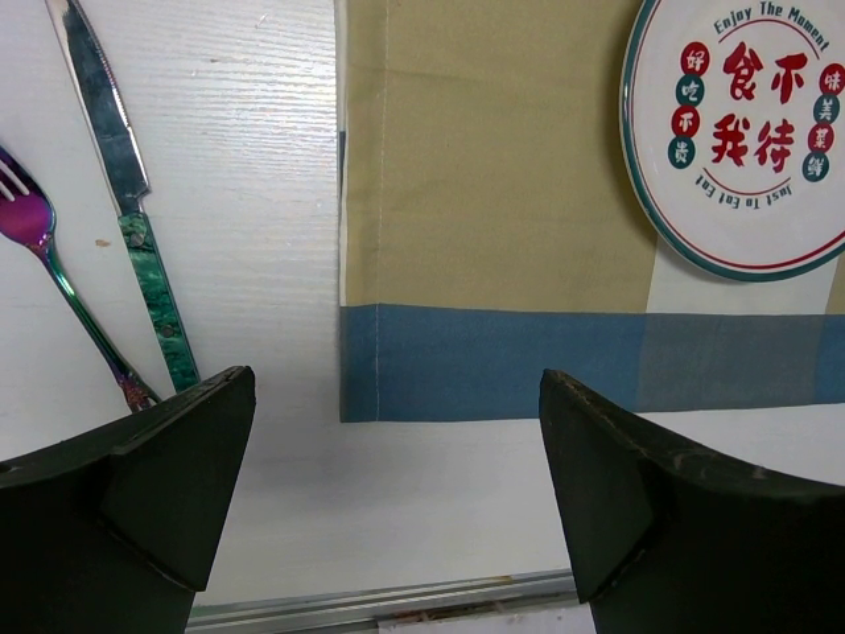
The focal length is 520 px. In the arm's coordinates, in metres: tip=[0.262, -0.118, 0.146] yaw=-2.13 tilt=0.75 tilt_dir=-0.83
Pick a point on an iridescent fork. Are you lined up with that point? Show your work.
Iridescent fork: pixel (41, 237)
Where the gripper would land if lowered straight down: (345, 313)
Offset right in the picture ≈ -0.142 m
Offset up in the picture ≈ 0.040 m
Picture right, in the arm's axes = (cos(yaw), sin(yaw)) = (cos(-2.13), sin(-2.13)) = (-0.531, -0.848)
Picture up, in the arm's axes = (-sin(yaw), cos(yaw)) = (0.848, -0.531)
Move = offset right × picture right + offset up × picture up = -0.142 × (-0.531, -0.848) + 0.040 × (0.848, -0.531) = (0.109, 0.099) m
Goal = tip + move = (0.262, -0.118) + (0.109, 0.099) = (0.371, -0.019) m
Length of the move = √(0.109² + 0.099²) = 0.147 m
Lined up (within 0.02 m)? 0.147 ≥ 0.02, so no
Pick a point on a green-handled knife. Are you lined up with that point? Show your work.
Green-handled knife: pixel (127, 172)
Where the gripper would land if lowered straight down: (345, 313)
Offset right in the picture ≈ -0.102 m
Offset up in the picture ≈ 0.071 m
Picture right, in the arm's axes = (cos(yaw), sin(yaw)) = (cos(-2.13), sin(-2.13)) = (-0.531, -0.848)
Picture up, in the arm's axes = (-sin(yaw), cos(yaw)) = (0.848, -0.531)
Move = offset right × picture right + offset up × picture up = -0.102 × (-0.531, -0.848) + 0.071 × (0.848, -0.531) = (0.114, 0.049) m
Goal = tip + move = (0.262, -0.118) + (0.114, 0.049) = (0.376, -0.069) m
Length of the move = √(0.114² + 0.049²) = 0.124 m
Lined up (within 0.02 m)? 0.124 ≥ 0.02, so no
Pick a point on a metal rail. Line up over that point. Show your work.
Metal rail: pixel (396, 602)
Where the gripper would land if lowered straight down: (345, 313)
Offset right in the picture ≈ 0.029 m
Offset up in the picture ≈ -0.185 m
Picture right, in the arm's axes = (cos(yaw), sin(yaw)) = (cos(-2.13), sin(-2.13)) = (-0.531, -0.848)
Picture up, in the arm's axes = (-sin(yaw), cos(yaw)) = (0.848, -0.531)
Move = offset right × picture right + offset up × picture up = 0.029 × (-0.531, -0.848) + (-0.185) × (0.848, -0.531) = (-0.172, 0.074) m
Goal = tip + move = (0.262, -0.118) + (-0.172, 0.074) = (0.090, -0.044) m
Length of the move = √((-0.172)² + 0.074²) = 0.187 m
Lined up to begin with (within 0.02 m)? 0.187 ≥ 0.02, so no
